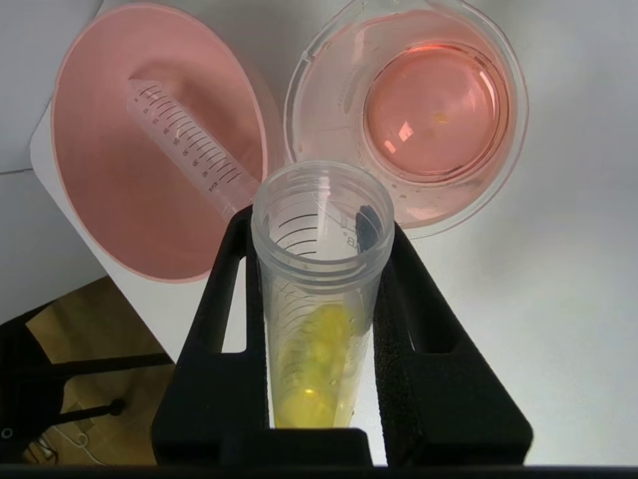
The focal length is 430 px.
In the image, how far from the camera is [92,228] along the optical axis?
25.8cm

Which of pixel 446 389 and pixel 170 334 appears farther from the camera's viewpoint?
pixel 170 334

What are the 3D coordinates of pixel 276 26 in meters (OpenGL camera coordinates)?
(-0.026, 0.130, -0.258)

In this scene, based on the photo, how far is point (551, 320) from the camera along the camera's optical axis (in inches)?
9.96

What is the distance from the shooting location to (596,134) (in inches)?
8.70

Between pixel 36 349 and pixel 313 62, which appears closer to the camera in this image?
pixel 313 62

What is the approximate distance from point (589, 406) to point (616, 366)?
0.029 m

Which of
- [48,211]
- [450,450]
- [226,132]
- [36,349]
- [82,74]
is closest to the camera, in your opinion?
[450,450]

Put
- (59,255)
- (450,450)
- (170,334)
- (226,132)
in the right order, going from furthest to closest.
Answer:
(59,255)
(170,334)
(226,132)
(450,450)

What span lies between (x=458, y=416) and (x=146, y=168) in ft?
0.906

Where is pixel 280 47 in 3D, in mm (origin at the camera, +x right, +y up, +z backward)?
(-24, 118, -261)

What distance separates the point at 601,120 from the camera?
0.219 meters

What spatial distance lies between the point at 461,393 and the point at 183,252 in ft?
0.735

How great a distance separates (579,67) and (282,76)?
156mm

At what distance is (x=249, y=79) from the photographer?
0.629 ft

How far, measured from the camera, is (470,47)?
0.225m

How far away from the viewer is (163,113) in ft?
0.817

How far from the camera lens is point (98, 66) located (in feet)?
0.784

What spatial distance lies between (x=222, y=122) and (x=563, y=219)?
0.677 ft

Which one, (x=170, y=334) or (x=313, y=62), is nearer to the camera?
(x=313, y=62)

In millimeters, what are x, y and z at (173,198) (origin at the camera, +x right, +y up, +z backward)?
(-104, 29, -296)

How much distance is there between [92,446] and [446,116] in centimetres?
216.6

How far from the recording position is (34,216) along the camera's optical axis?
0.468 meters
